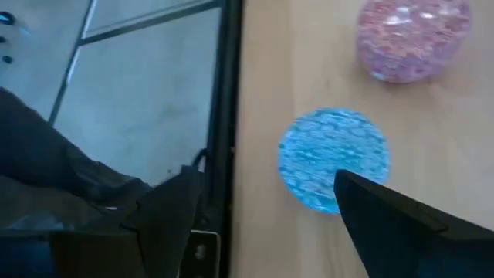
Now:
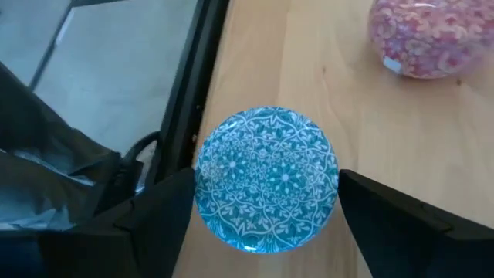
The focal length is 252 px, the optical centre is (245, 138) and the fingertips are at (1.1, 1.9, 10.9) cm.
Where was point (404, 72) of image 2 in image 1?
[387, 79]
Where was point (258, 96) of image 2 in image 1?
[278, 110]
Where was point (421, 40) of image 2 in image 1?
[394, 59]
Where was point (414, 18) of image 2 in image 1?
[386, 45]
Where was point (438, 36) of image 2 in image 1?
[405, 55]
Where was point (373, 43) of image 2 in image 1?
[361, 61]
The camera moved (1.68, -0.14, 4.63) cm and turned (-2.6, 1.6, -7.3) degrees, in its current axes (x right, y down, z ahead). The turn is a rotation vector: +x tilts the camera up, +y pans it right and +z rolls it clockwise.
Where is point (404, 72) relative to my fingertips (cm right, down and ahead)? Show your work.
Match in image 1: (387, 79)
Lens distortion: small
Without the rotation = (387, 79) rotated by (2.6, -1.6, 7.3) degrees = (386, 86)
Disparity in x = 386 - 404 = -18 px
Pixels from centre = 386 - 245 = 141 px
Depth = (focal length * move right - pixels from centre * move ahead) / disparity = (252 * 1.68 - 141 * 4.63) / (-18) = (423.36 - 652.83) / (-18) = -229.47 / (-18) = 12.7 cm
Right of the camera = (x - centre x) * depth / focal length = (404 - 245) * 12.7 / 252 = 8.0 cm
Down from the camera = (y - centre y) * depth / focal length = (72 - 138) * 12.7 / 252 = -3.3 cm
Offset = (right, down, depth) - fingertips = (8.0, -3.3, 12.7) - (1.1, 1.9, 10.9) = (6.9, -5.2, 1.8) cm
Between the fingers? no
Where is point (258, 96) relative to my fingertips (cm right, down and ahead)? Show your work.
Match in image 1: (278, 110)
Lens distortion: small
Without the rotation = (278, 110) rotated by (2.6, -1.6, 7.3) degrees = (275, 103)
Disparity in x = 275 - 258 = 17 px
Pixels from centre = 275 - 245 = 30 px
Depth = (focal length * move right - pixels from centre * move ahead) / disparity = (252 * 1.68 - 30 * 4.63) / 17 = (423.36 - 138.9) / 17 = 284.46 / 17 = 16.7 cm
Right of the camera = (x - centre x) * depth / focal length = (258 - 245) * 16.7 / 252 = 0.9 cm
Down from the camera = (y - centre y) * depth / focal length = (96 - 138) * 16.7 / 252 = -2.8 cm
Offset = (right, down, depth) - fingertips = (0.9, -2.8, 16.7) - (1.1, 1.9, 10.9) = (-0.2, -4.7, 5.8) cm
Between the fingers? no
